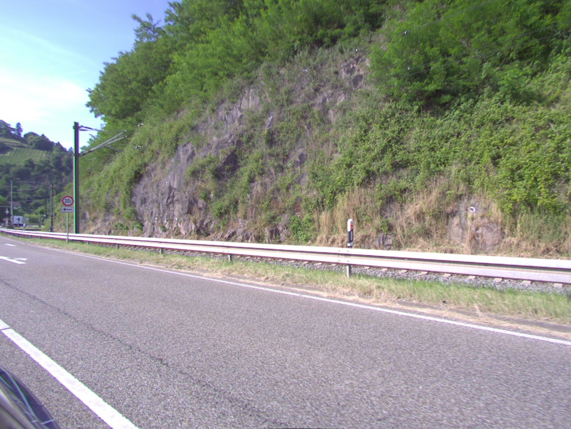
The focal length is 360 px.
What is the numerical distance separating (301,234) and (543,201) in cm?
1085

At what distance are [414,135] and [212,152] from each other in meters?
14.0

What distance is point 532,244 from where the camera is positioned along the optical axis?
11771 millimetres

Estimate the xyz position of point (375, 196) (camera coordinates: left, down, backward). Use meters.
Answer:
(-4.11, -0.80, -16.06)

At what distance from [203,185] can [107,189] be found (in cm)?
1841

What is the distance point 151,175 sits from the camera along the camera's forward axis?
105ft

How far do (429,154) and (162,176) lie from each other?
2244 centimetres

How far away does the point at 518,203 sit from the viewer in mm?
12313

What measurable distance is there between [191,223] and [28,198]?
234 ft

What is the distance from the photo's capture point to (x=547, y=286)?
23.7ft

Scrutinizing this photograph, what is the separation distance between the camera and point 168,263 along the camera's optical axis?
1109 centimetres

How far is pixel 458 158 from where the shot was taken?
45.3ft

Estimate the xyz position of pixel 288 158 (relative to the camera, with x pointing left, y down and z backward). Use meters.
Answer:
(-0.22, -3.27, -21.43)

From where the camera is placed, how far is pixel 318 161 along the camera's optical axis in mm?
19169

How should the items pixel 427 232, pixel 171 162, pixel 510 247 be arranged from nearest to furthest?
pixel 510 247
pixel 427 232
pixel 171 162

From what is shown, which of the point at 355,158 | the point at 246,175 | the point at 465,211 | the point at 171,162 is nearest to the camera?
the point at 465,211

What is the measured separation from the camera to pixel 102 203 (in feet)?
123

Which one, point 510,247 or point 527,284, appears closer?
point 527,284

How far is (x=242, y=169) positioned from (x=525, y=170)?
50.9 feet

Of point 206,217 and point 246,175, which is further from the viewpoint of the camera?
point 206,217

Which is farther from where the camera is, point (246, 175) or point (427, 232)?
point (246, 175)

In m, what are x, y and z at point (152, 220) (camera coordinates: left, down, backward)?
(10.75, 0.44, -29.49)

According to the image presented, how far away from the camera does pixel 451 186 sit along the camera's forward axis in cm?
1412
